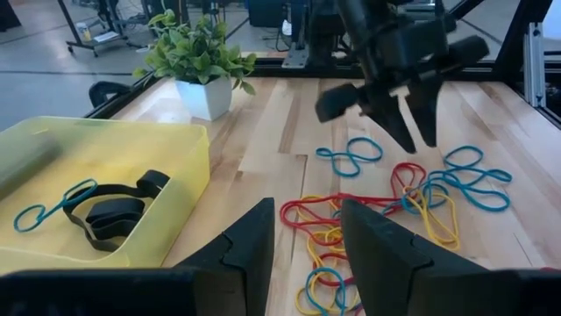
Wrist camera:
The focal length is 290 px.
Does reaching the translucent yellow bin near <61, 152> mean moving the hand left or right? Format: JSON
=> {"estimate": "left"}
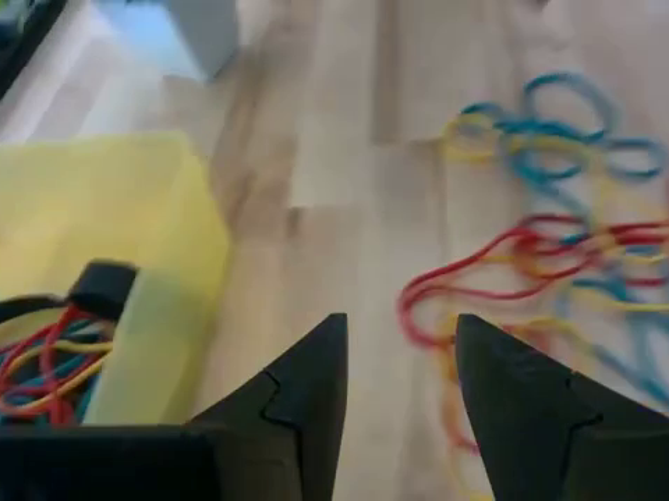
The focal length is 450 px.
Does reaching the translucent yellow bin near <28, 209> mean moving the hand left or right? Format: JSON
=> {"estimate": "left"}
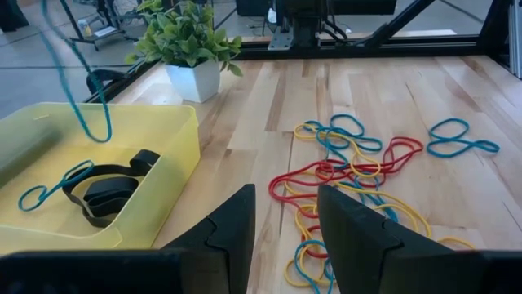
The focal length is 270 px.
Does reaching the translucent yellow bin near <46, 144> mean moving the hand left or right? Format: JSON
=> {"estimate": "left"}
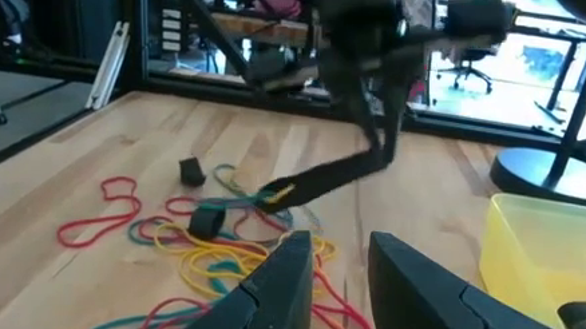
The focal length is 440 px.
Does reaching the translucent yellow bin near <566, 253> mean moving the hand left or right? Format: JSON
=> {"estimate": "right"}
